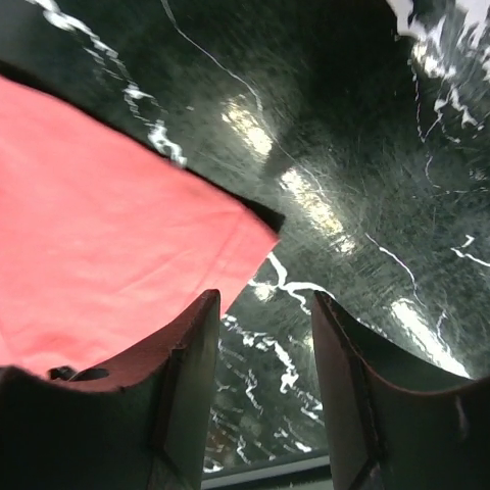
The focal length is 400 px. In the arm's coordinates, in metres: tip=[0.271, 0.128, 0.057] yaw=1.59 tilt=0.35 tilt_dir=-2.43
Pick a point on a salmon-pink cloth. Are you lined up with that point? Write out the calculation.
Salmon-pink cloth: pixel (78, 242)
Spot straight below the gripper: (289, 230)
Gap right in the image ≈ -0.116 m
Gap up in the image ≈ -0.020 m
Image right, in the arm's axes = (cos(yaw), sin(yaw)) = (cos(1.59), sin(1.59)) = (-0.019, 1.000)
Image up, in the arm's axes = (-sin(yaw), cos(yaw)) = (-1.000, -0.019)
Move = gap right * image right + gap up * image up = -0.116 * (-0.019, 1.000) + (-0.020) * (-1.000, -0.019) = (0.022, -0.116) m
Target = tip + move = (0.271, 0.128) + (0.022, -0.116) = (0.293, 0.012) m
Length of the move = sqrt(0.022^2 + (-0.116)^2) = 0.118 m
Lined up (within 0.02 m)? 0.118 >= 0.02, so no
